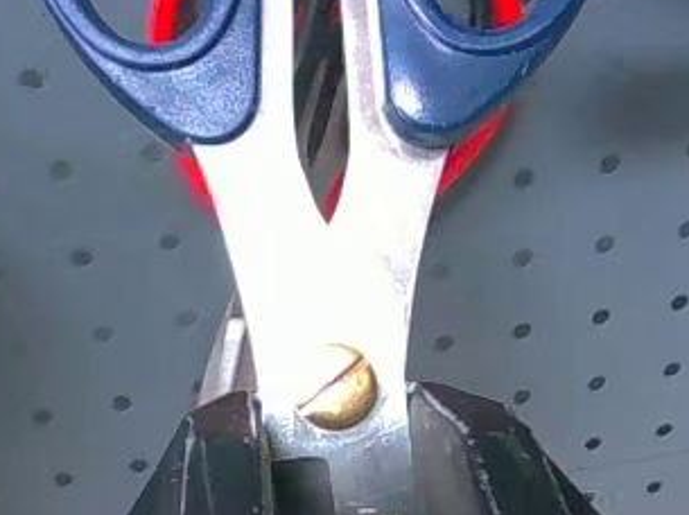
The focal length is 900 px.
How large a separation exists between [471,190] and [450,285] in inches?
1.14

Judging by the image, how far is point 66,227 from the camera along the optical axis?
9.14 inches

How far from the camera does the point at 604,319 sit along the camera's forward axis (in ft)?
0.90

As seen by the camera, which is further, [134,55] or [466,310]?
[466,310]

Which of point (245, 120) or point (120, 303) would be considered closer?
point (245, 120)

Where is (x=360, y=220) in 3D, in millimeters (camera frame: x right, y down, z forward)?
(1, -4, 99)

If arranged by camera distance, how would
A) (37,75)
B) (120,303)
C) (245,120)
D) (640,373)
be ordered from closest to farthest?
(245,120)
(37,75)
(120,303)
(640,373)

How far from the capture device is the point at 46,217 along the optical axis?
0.23m

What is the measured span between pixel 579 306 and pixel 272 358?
190 mm

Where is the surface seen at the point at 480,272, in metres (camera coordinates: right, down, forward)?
(0.038, 0.005, 0.259)

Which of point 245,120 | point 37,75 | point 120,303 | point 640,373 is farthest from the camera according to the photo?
point 640,373

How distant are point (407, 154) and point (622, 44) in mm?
156

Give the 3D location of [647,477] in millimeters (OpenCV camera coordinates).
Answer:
(103, 75, 307)

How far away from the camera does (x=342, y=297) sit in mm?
98

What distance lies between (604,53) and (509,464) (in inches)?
7.05

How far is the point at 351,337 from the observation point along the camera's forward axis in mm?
98

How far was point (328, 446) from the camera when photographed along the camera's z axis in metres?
0.10

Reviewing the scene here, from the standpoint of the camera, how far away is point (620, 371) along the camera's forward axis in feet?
0.93

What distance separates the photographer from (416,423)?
3.84 inches

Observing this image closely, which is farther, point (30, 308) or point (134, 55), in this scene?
point (30, 308)

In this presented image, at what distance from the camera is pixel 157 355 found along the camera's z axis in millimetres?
253

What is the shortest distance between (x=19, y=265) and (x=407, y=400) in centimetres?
16.5
